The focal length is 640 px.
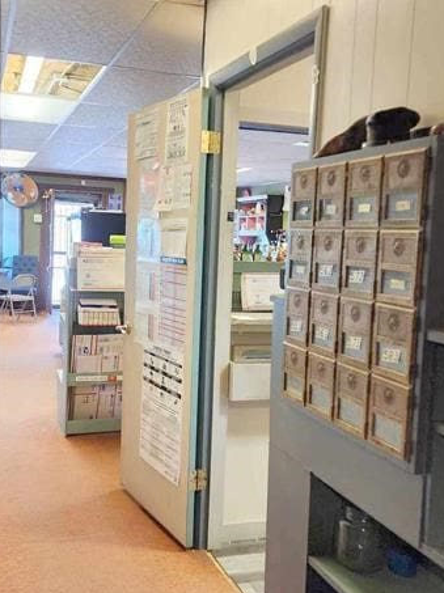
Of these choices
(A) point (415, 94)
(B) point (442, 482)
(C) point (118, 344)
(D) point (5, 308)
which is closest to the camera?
(B) point (442, 482)

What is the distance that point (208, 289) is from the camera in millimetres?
2780

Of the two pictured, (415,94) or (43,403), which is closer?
(415,94)

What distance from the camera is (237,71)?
2.54m

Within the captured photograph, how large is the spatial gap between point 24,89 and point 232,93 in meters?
3.10

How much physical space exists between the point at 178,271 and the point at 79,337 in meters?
1.79

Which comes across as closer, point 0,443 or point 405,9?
point 405,9

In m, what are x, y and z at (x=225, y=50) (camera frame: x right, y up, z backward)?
(0.01, 1.05, -2.76)

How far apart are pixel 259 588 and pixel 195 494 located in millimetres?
485

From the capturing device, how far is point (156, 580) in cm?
258

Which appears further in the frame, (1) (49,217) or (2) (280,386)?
(1) (49,217)

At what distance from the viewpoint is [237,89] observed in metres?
2.70

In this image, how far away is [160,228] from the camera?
3004 mm

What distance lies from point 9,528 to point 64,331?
183 centimetres

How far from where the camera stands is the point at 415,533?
1.32 m

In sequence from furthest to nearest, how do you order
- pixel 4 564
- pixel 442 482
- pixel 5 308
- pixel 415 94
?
1. pixel 5 308
2. pixel 4 564
3. pixel 415 94
4. pixel 442 482

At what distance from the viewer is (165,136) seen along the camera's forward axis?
295 cm

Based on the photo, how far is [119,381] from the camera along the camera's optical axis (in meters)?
4.58

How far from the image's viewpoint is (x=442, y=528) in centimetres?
129

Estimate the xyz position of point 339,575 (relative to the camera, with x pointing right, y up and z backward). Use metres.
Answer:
(0.30, -0.72, -1.65)

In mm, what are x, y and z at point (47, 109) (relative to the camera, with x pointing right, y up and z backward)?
(-1549, 1660, -5625)

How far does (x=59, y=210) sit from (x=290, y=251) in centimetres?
1040

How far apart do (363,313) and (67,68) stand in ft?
12.4
